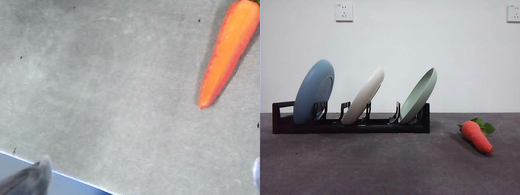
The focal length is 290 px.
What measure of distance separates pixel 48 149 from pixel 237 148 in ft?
0.87

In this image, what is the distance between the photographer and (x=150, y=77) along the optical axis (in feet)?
1.34

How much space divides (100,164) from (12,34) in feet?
0.97

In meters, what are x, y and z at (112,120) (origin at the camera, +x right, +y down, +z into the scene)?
(-0.023, 0.032, 0.411)

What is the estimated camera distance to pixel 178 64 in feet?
1.31

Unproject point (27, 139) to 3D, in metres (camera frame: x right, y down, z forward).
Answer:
(-0.153, 0.063, 0.457)

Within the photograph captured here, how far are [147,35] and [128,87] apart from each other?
3.23 inches

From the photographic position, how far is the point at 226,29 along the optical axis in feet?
1.14

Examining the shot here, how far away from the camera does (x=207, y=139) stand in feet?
1.15

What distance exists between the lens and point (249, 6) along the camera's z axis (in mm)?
342

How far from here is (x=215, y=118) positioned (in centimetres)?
35.5

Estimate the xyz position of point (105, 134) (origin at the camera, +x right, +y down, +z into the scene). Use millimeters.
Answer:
(-33, 51, 408)

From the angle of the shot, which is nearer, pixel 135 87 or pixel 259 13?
pixel 259 13

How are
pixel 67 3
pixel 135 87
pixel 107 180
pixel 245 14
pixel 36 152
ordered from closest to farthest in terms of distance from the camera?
pixel 245 14 → pixel 107 180 → pixel 135 87 → pixel 36 152 → pixel 67 3

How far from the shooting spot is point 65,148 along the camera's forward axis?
1.399 feet

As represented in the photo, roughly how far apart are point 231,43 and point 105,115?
193 mm

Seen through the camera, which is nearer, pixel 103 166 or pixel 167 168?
pixel 167 168

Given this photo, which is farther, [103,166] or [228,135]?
[103,166]

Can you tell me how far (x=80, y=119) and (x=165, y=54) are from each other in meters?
0.15

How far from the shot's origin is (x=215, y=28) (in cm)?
39.3

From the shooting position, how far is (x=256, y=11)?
0.34m

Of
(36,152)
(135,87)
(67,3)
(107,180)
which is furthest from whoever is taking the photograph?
(67,3)

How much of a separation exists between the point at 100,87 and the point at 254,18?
225mm
